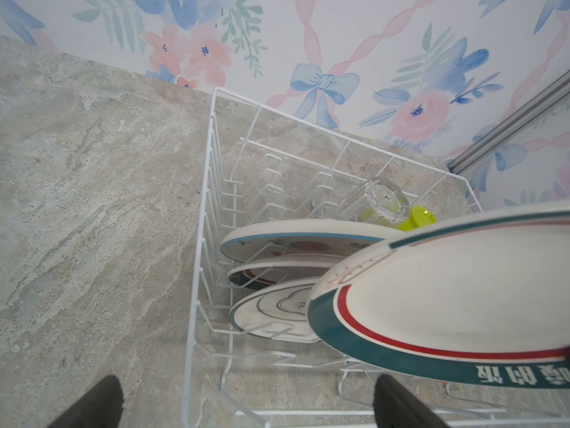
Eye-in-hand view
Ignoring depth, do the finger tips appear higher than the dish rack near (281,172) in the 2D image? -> No.
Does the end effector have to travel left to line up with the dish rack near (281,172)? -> No.
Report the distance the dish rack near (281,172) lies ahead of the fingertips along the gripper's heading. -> About 16.0 inches, forward only.
